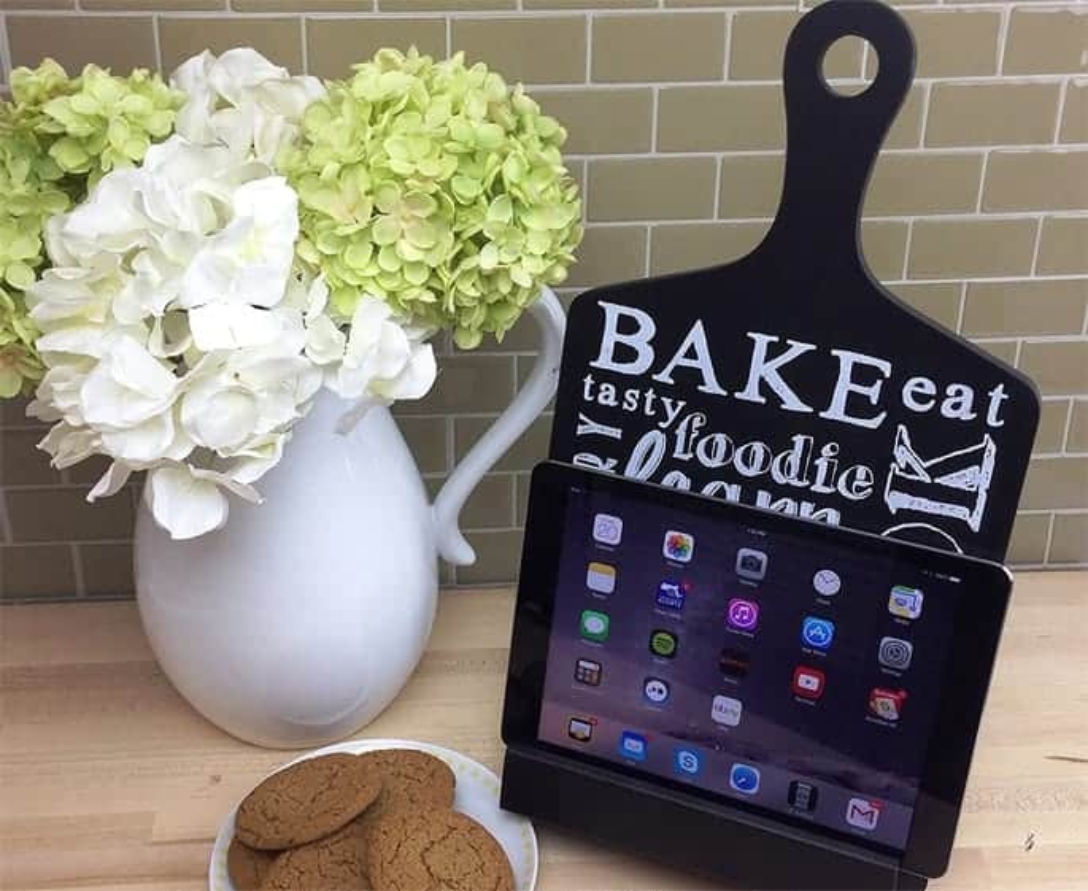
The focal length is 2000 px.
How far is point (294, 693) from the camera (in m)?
1.146
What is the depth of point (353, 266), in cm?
103.0
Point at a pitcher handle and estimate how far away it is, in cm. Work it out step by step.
Position in the image: (502, 431)
Edges: (439, 551), (559, 304)
Apparent span = √((559 - 439)² + (551 - 304)²) = 275 px
Physical span ≈ 16.3 cm
Distance from the camera = focal length · physical span / apparent span = 2000 · 16.3 / 275 = 118.5 cm
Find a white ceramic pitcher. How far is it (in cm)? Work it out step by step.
Position in the image: (320, 572)
Edges: (189, 699), (561, 334)
Apparent span = √((561 - 189)² + (699 - 334)²) = 521 px
Physical span ≈ 29.5 cm
Distance from the camera = focal length · physical span / apparent span = 2000 · 29.5 / 521 = 113.2 cm
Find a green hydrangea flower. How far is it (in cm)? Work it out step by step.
Position in the image: (432, 192)
Edges: (312, 107), (559, 281)
Apparent span = √((559 - 312)² + (281 - 107)²) = 302 px
Physical span ≈ 15.8 cm
Distance from the camera = focal length · physical span / apparent span = 2000 · 15.8 / 302 = 104.6 cm
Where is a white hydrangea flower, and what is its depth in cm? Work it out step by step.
Position in the image: (242, 102)
Edges: (170, 84), (304, 110)
Apparent span = √((304 - 170)² + (110 - 84)²) = 136 px
Physical span ≈ 7.2 cm
Distance from the camera = focal length · physical span / apparent span = 2000 · 7.2 / 136 = 105.9 cm
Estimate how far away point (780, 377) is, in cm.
106.1
